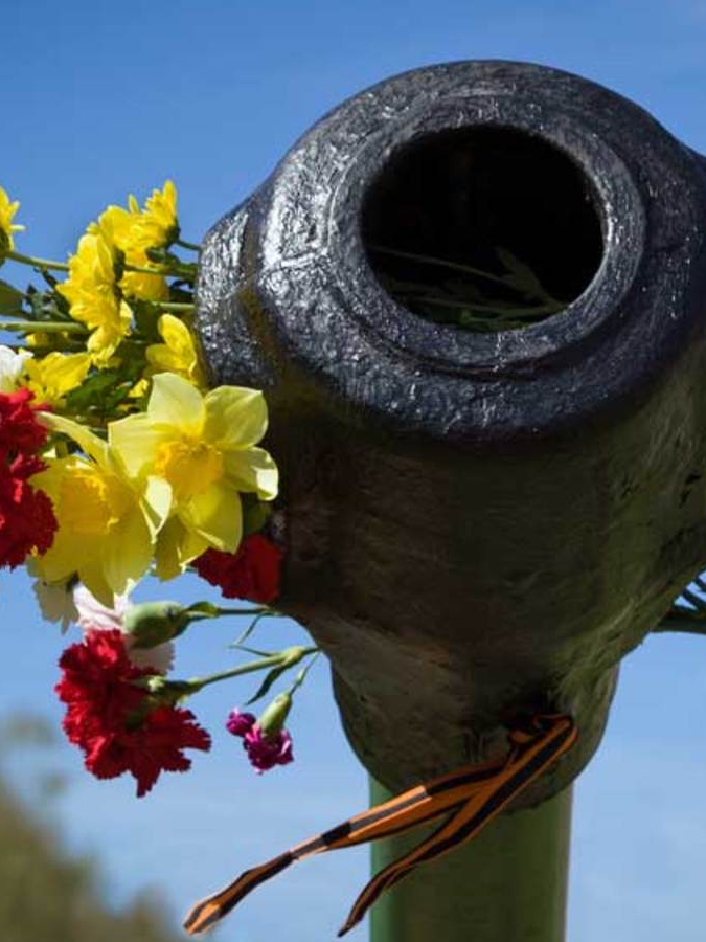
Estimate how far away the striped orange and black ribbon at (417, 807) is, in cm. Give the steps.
Opposite edges: (186, 933), (575, 723)
Real span ≈ 42.4 cm
Span in pixels = √((575 - 186)² + (933 - 723)²) = 442 px
Focal length ≈ 2200 px
Distance from the camera = focal length × real span / span in pixels = 2200 × 42.4 / 442 = 211.0 cm
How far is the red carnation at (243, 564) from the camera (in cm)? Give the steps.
Opposite edges: (192, 564), (282, 564)
Real span ≈ 8.1 cm
Span in pixels = 282 - 192 = 90 px
Distance from the camera = focal length × real span / span in pixels = 2200 × 8.1 / 90 = 198.0 cm
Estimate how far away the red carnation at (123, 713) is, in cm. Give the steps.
Opposite edges: (70, 644), (184, 772)
Real span ≈ 18.5 cm
Span in pixels = √((184 - 70)² + (772 - 644)²) = 171 px
Distance from the camera = focal length × real span / span in pixels = 2200 × 18.5 / 171 = 238.0 cm
